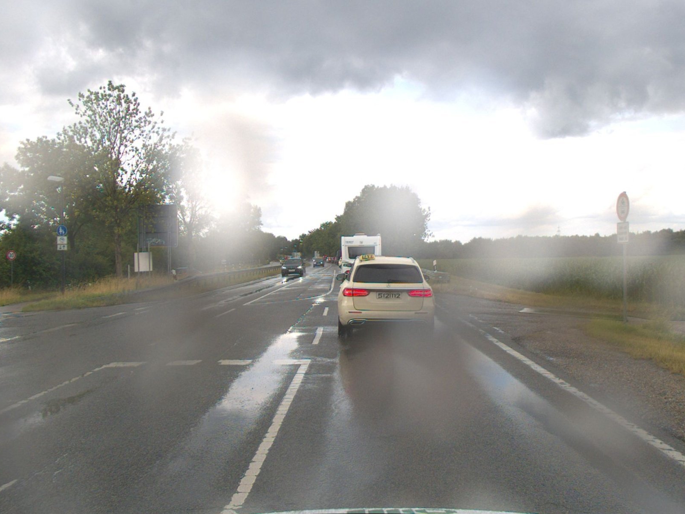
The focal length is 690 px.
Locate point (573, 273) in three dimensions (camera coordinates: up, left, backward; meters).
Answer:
(-0.79, -11.48, -33.97)

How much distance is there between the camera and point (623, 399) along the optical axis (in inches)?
302

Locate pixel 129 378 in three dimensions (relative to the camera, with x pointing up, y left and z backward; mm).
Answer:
(-1497, 2756, -9049)

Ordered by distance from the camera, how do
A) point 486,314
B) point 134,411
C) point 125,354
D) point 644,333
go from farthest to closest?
point 486,314 > point 644,333 > point 125,354 > point 134,411

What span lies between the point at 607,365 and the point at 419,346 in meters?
3.06

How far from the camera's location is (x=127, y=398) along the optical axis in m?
7.68

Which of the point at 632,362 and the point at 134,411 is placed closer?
the point at 134,411

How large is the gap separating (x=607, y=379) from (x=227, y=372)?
4.95m

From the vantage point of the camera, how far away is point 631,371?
967cm

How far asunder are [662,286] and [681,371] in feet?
58.1

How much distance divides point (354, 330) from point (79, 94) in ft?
121

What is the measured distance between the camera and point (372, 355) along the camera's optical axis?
10.5 m

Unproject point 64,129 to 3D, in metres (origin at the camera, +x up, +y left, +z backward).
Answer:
(7.51, 17.15, -43.22)

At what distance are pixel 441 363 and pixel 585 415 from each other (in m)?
3.38

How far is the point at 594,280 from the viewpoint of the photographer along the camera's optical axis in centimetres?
3023

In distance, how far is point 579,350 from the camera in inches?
463

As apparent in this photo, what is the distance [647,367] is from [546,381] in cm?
278

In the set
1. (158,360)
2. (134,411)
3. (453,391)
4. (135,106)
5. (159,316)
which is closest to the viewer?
(134,411)

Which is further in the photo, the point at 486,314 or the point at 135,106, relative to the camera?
the point at 135,106

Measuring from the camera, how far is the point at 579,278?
32.0 meters

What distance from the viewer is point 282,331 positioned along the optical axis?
14.3 metres

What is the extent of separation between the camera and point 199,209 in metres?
61.0

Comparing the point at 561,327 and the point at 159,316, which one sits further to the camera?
the point at 159,316
